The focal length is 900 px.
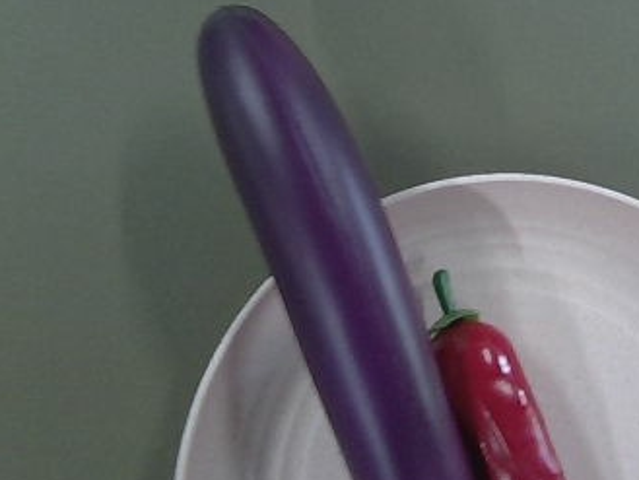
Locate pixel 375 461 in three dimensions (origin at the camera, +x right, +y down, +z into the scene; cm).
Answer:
(1.8, 6.8, 28.7)

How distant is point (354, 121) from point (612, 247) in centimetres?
10.9

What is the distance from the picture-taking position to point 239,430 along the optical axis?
12.74 inches

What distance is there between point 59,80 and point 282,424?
0.158m

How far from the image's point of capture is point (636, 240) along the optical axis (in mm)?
314

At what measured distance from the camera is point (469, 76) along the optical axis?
1.141 feet

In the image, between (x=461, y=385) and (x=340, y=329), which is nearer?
(x=340, y=329)

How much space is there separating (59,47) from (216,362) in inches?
5.64

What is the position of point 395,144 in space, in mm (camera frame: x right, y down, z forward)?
(29, -37, 347)

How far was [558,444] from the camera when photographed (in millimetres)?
326

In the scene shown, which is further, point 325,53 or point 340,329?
point 325,53

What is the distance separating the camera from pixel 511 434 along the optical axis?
0.980 feet

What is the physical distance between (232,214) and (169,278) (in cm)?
3.3

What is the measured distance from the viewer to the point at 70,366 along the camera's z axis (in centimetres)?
35.0

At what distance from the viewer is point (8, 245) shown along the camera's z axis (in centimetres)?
35.7

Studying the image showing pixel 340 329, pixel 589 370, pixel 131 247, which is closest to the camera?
pixel 340 329

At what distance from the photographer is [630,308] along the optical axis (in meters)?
0.325

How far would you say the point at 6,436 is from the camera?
1.148ft

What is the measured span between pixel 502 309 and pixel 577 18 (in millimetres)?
120

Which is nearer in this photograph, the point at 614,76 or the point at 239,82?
the point at 239,82

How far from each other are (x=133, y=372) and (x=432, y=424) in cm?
12.0

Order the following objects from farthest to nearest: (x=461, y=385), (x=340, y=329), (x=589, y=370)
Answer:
(x=589, y=370) > (x=461, y=385) > (x=340, y=329)

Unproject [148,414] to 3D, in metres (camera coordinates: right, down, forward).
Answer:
(-0.061, 0.063, 0.346)
